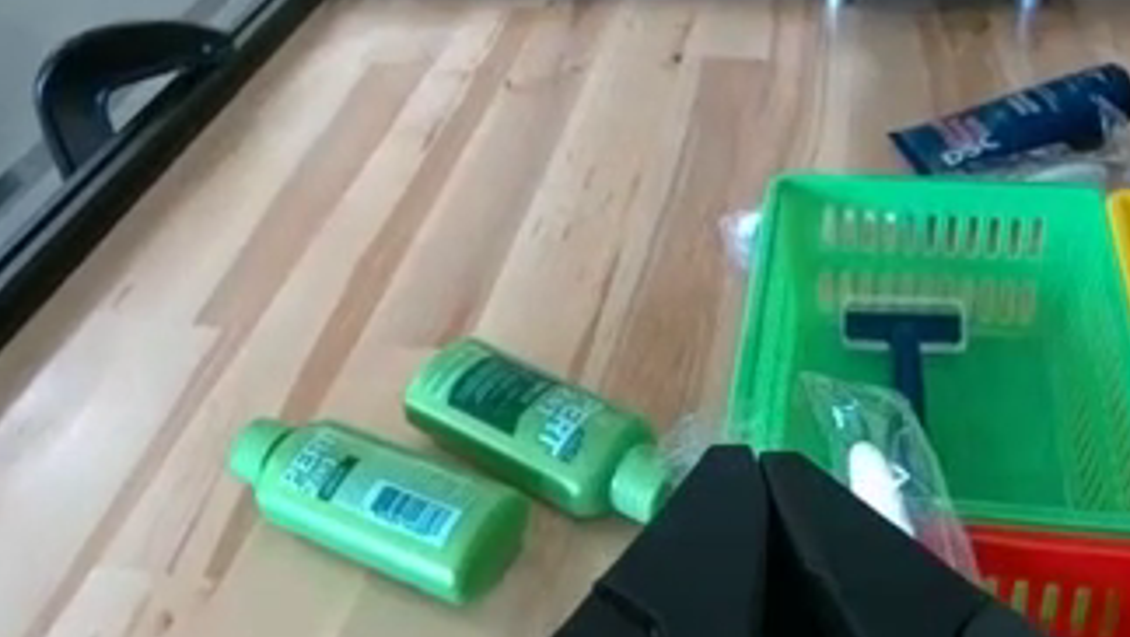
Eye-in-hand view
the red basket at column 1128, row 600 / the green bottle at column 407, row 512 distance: 19.4 centimeters.
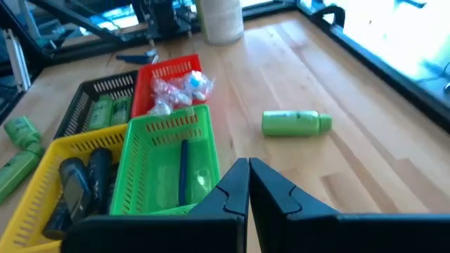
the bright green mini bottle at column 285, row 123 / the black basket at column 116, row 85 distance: 32.7 centimeters.
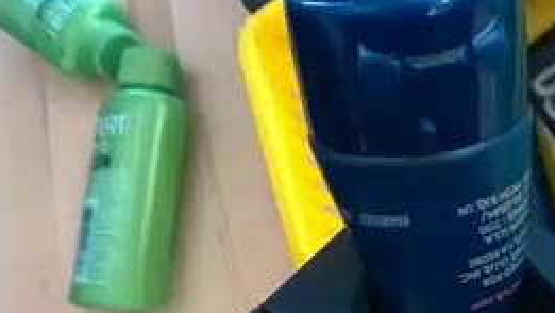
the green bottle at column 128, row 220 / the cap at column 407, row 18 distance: 20.5 centimeters.
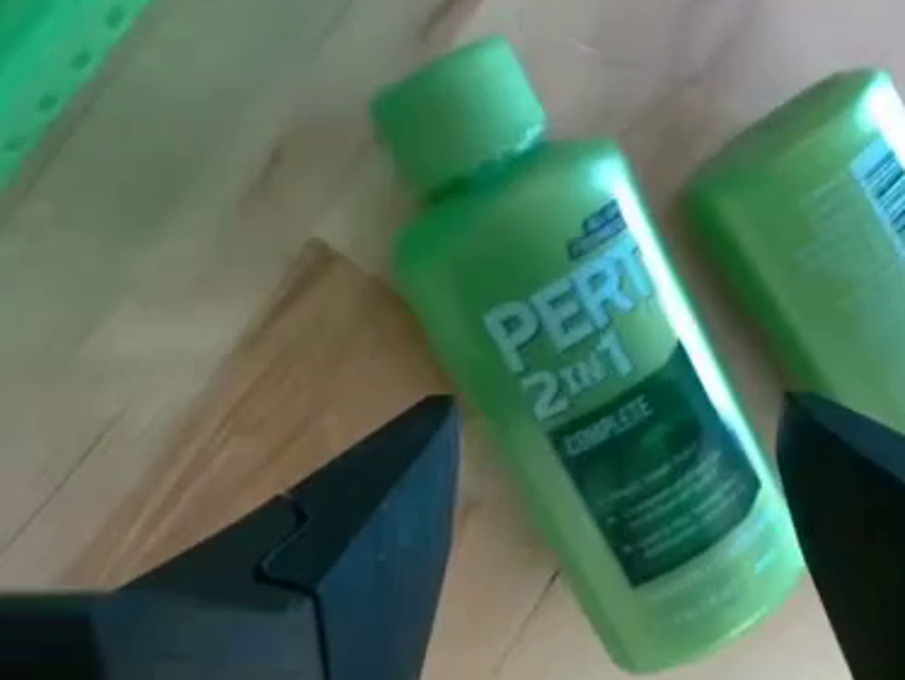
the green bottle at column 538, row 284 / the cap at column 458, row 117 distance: 2.5 centimeters.
